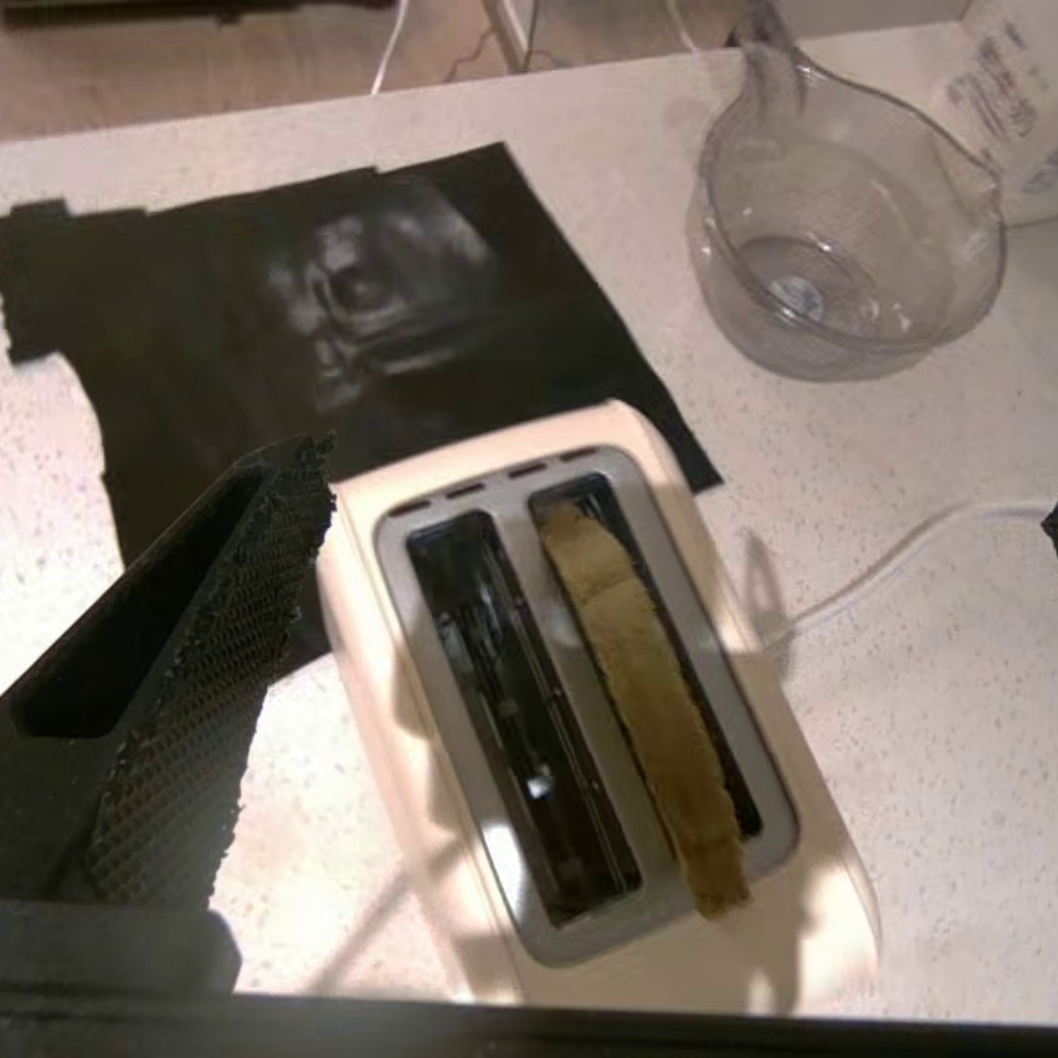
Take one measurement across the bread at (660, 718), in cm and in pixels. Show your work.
Actual span ≈ 11.7 cm
Opposite edges: (571, 506), (739, 904)
Span in the image = sqrt((739 - 571)^2 + (904 - 506)^2) = 432 px
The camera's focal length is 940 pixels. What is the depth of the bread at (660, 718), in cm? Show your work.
Distance from the camera = focal length * actual span / span in the image = 940 * 11.7 / 432 = 25.5 cm
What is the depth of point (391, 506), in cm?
27.6
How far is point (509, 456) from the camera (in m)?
0.285
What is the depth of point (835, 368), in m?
0.543
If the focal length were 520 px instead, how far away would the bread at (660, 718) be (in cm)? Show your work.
Distance from the camera = focal length * actual span / span in the image = 520 * 11.7 / 432 = 14.1 cm
